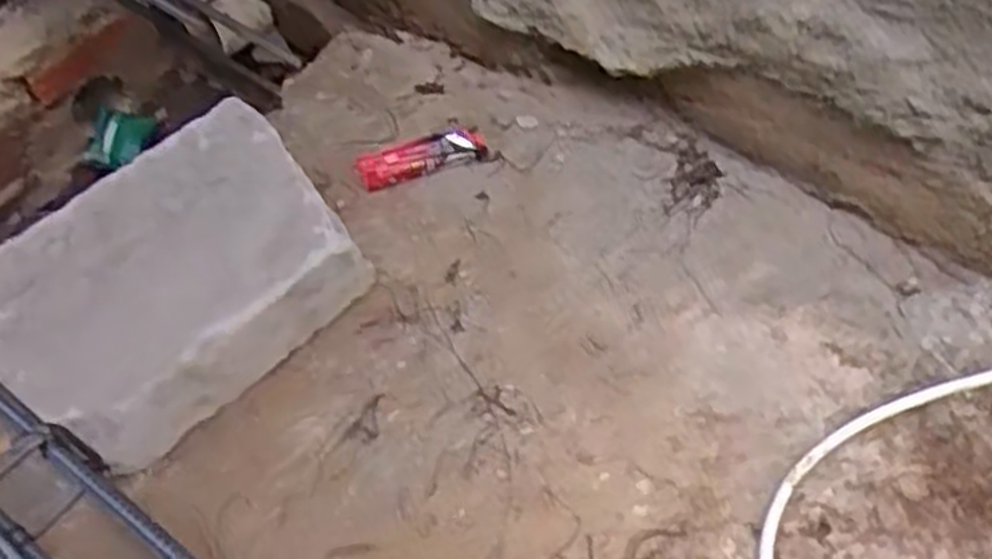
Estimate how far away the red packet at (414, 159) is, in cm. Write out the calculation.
Opposite edges: (357, 174), (483, 138)
Physical span: about 11.9 cm
Span in the image = sqrt((483 - 357)^2 + (174 - 138)^2) = 131 px
Focal length: about 980 px
Depth = focal length * physical span / span in the image = 980 * 11.9 / 131 = 89.0 cm
